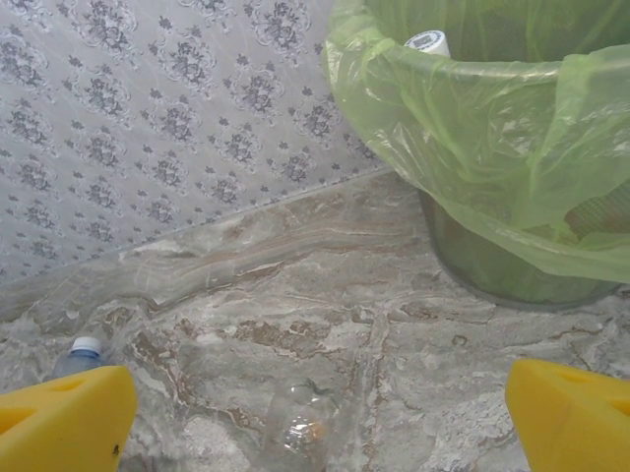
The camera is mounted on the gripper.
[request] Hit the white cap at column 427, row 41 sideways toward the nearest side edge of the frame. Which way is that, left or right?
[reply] right
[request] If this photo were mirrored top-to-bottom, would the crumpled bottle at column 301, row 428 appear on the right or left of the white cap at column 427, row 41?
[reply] left
